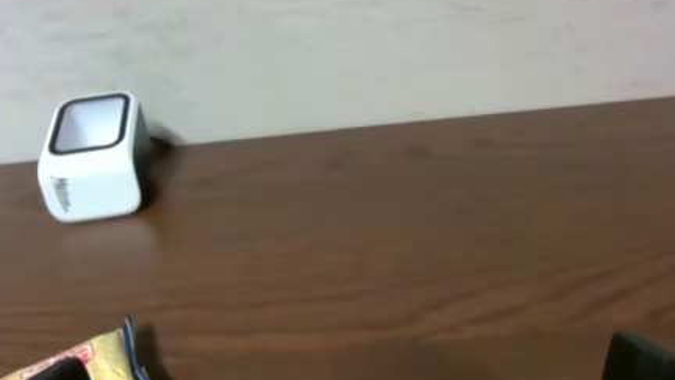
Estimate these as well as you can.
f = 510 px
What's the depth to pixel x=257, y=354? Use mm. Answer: Approximately 321 mm.
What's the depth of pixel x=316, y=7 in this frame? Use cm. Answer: Approximately 54.3 cm.
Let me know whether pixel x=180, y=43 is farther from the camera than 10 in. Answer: Yes.
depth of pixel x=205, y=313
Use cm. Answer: Approximately 35.7 cm.
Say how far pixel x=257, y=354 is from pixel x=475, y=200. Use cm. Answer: Approximately 24.1 cm.
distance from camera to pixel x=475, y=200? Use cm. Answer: Approximately 45.6 cm.
